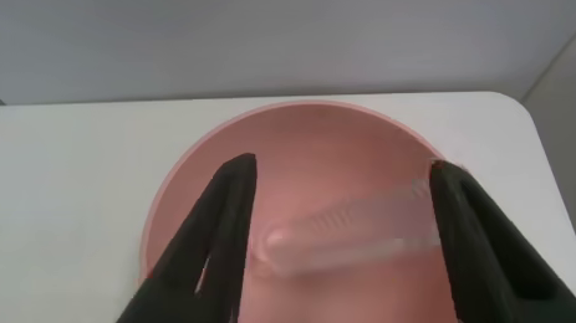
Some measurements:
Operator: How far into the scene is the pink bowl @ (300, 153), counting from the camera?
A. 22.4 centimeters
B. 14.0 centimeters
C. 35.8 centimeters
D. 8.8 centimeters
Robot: A
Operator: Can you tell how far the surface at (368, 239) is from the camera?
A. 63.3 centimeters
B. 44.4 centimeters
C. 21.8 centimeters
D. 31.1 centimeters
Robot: C
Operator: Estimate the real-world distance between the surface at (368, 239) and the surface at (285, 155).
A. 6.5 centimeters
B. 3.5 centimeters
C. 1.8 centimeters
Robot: A
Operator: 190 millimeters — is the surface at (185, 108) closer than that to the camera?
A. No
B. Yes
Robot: A
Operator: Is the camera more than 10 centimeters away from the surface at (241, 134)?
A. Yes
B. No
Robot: A
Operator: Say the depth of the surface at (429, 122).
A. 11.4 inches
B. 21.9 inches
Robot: A
